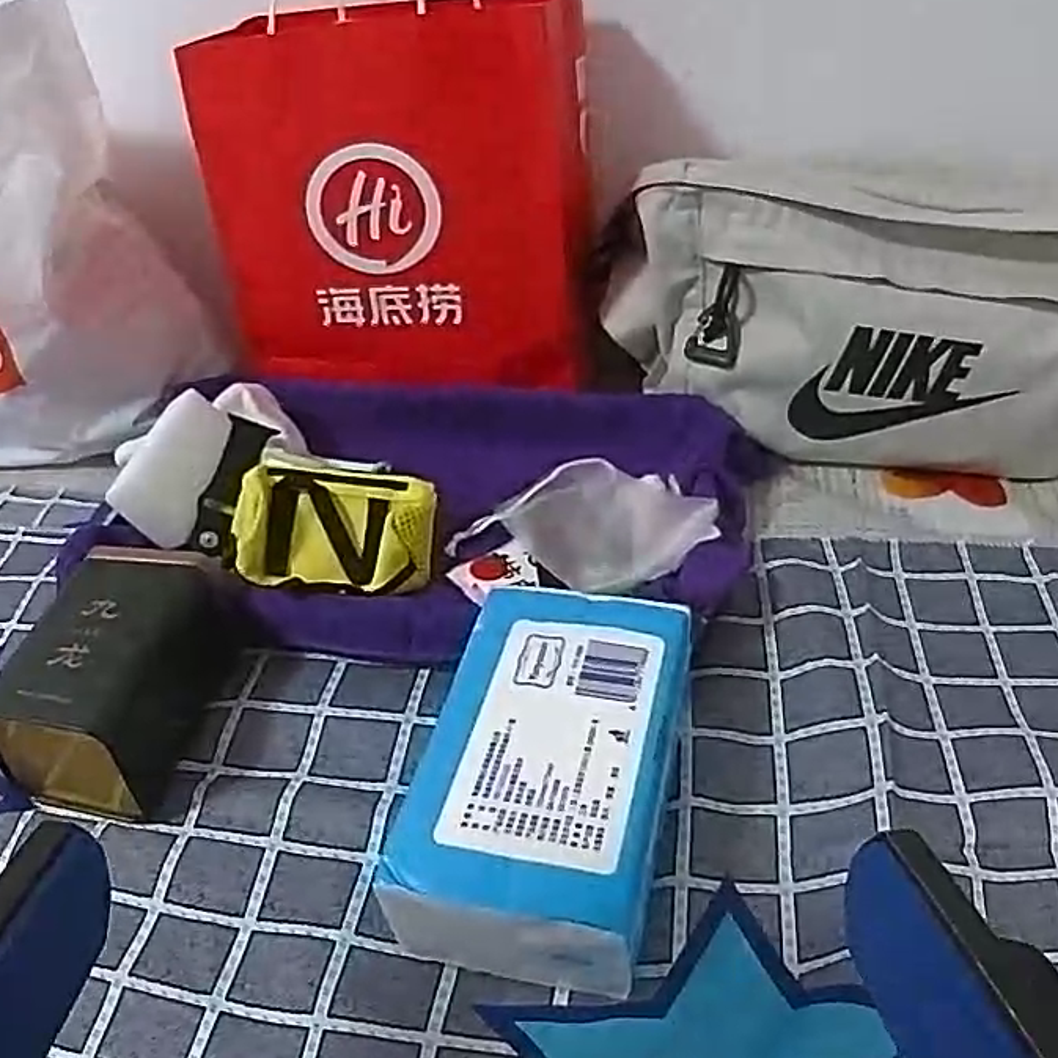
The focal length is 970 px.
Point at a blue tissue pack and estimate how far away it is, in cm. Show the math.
Position in the image: (524, 835)
Edges: (422, 761), (663, 806)
Apparent size = √((663 − 422)² + (806 − 761)²) = 245 px
True size ≈ 9.0 cm
Distance = focal length × true size / apparent size = 970 × 9.0 / 245 = 35.6 cm
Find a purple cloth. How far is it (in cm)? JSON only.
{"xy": [480, 445], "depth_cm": 61.3}
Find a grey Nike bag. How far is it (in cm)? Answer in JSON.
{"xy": [848, 310], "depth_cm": 52.0}
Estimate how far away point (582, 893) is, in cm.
30.6
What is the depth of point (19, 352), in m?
0.56
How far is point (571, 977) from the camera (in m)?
0.33
